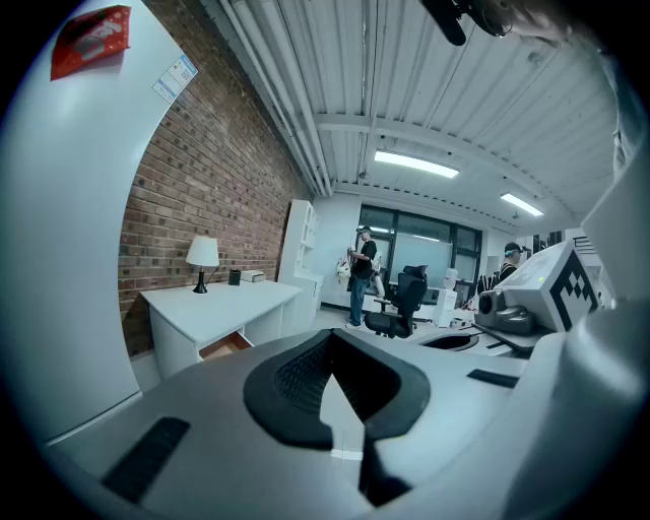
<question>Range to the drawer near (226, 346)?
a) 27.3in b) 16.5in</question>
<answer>a</answer>
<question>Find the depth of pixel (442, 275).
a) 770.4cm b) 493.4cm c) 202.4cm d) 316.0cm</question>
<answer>d</answer>
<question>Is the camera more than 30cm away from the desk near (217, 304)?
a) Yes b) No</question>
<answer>a</answer>
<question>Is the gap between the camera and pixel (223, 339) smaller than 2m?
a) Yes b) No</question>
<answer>a</answer>
